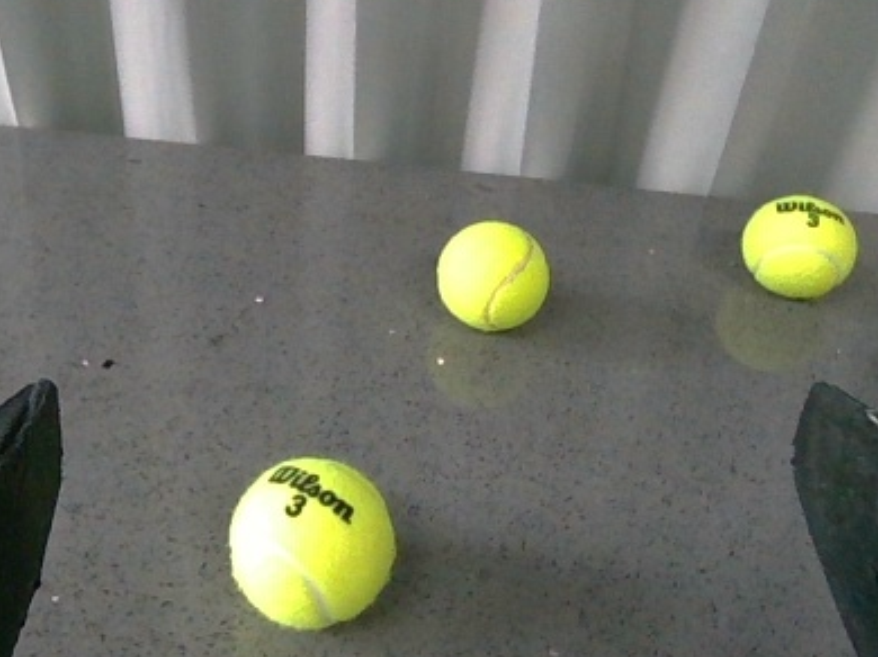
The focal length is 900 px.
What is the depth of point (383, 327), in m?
0.553
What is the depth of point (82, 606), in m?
0.378
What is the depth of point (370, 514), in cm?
35.9
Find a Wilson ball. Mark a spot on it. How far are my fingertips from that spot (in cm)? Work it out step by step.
Where the fingertips would meet: at (418, 421), depth ≈ 10.2 cm
Wilson ball: at (311, 538), depth ≈ 34.4 cm
Forward = object depth - fingertip depth = 34.4 - 10.2 = 24.2 cm
Right of the fingertips ≈ -1.9 cm
Down from the fingertips ≈ 9.6 cm
Total distance = √(forward² + right² + down²) = √(24.2² + (-1.9)² + 9.6²) = 26.1 cm
